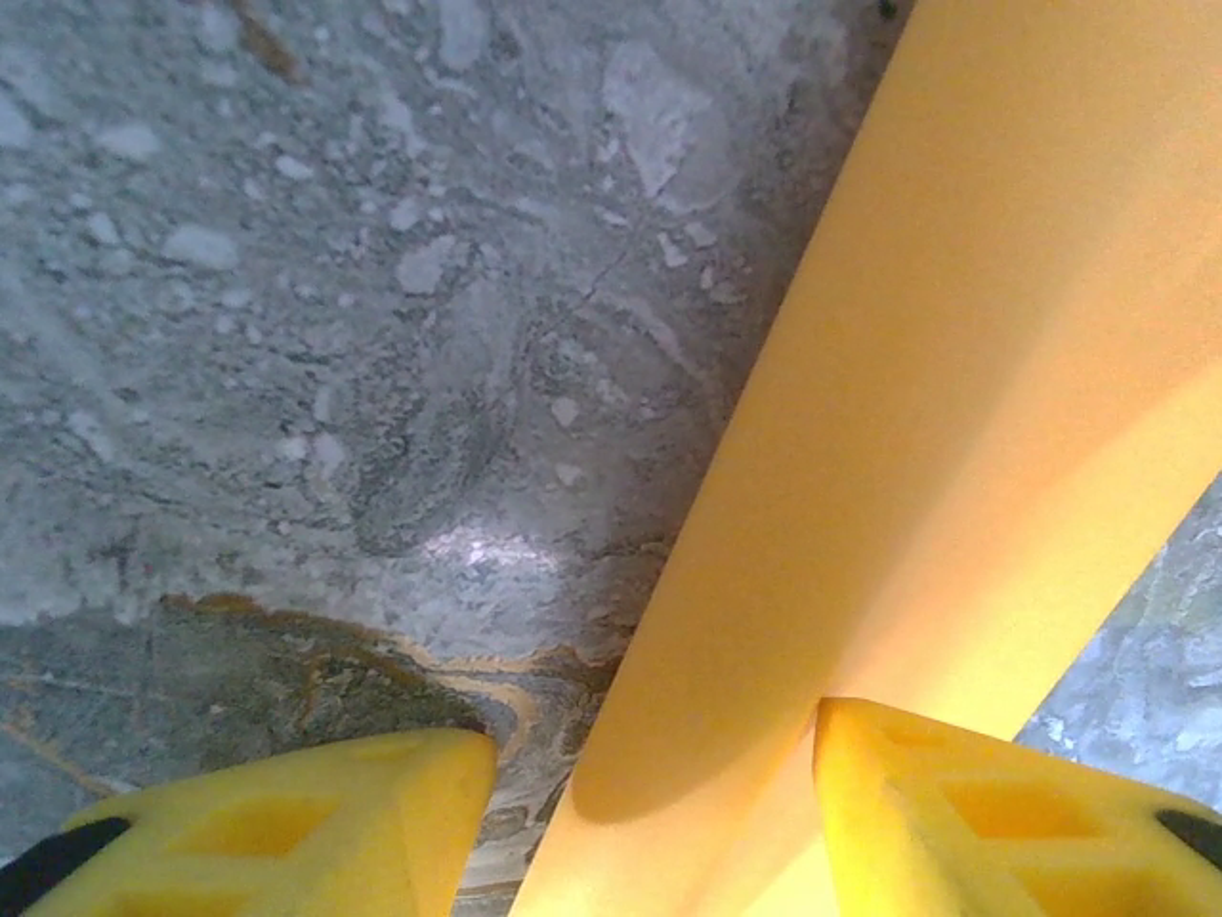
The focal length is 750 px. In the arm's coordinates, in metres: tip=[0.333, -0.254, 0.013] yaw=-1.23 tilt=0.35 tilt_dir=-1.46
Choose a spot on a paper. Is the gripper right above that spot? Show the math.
Paper: pixel (955, 383)
Going straight down, the gripper lands at: (631, 741)
Offset right in the image ~ 0.031 m
Offset up in the image ~ 0.047 m
Image right, in the arm's axes = (cos(yaw), sin(yaw)) = (cos(-1.23), sin(-1.23)) = (0.334, -0.942)
Image up, in the arm's axes = (-sin(yaw), cos(yaw)) = (0.942, 0.334)
Move = offset right * image right + offset up * image up = 0.031 * (0.334, -0.942) + 0.047 * (0.942, 0.334) = (0.055, -0.014) m
New position = tip + move = (0.333, -0.254) + (0.055, -0.014) = (0.388, -0.268) m
Length of the move = sqrt(0.055**2 + (-0.014)**2) = 0.057 m
Lined up (within 0.02 m)? 0.057 >= 0.02, so no
